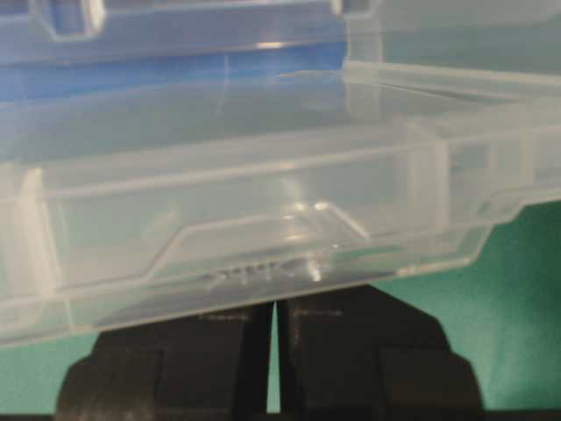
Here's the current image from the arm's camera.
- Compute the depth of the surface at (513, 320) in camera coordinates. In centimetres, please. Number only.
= 30
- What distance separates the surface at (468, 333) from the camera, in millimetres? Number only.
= 306
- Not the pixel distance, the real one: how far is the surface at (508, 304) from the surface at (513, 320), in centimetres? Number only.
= 1
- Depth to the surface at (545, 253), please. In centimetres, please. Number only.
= 29
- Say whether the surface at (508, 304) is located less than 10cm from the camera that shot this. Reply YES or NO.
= NO.
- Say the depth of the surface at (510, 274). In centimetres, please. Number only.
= 30
